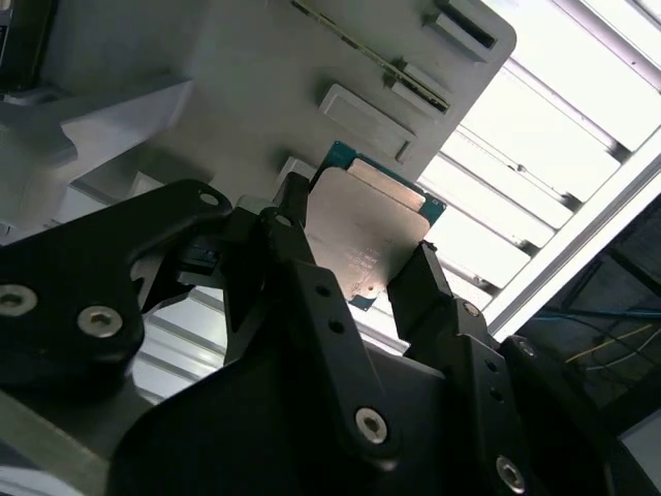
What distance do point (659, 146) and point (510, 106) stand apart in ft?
0.323

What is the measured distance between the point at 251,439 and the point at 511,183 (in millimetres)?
250

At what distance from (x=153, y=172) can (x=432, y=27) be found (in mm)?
182

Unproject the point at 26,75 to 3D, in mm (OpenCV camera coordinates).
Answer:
(-166, -93, 221)

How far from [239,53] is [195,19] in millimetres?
27

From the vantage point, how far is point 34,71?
0.222 m

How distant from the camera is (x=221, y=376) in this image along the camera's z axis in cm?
6.9

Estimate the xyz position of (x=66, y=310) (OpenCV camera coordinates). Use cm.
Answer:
(-4.0, 1.0, 6.1)

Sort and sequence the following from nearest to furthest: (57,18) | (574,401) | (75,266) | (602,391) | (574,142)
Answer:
(75,266)
(574,401)
(57,18)
(574,142)
(602,391)

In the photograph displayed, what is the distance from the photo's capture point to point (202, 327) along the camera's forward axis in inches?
12.47

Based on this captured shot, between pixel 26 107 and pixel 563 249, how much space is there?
1.000 ft

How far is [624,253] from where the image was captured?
120.0 centimetres

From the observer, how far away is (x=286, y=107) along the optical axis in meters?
0.235

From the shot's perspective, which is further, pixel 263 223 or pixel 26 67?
pixel 26 67

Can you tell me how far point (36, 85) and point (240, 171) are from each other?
12.1 cm

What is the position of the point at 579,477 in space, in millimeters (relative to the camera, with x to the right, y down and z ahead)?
(50, 46, 81)

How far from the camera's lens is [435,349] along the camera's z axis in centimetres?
10.8

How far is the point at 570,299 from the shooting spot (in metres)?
1.252

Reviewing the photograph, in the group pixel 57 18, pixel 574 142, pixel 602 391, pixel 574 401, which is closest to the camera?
pixel 574 401

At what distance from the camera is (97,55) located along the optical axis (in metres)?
0.222

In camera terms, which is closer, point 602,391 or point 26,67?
point 26,67

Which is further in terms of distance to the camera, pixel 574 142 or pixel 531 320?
pixel 531 320

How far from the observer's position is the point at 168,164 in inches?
9.88
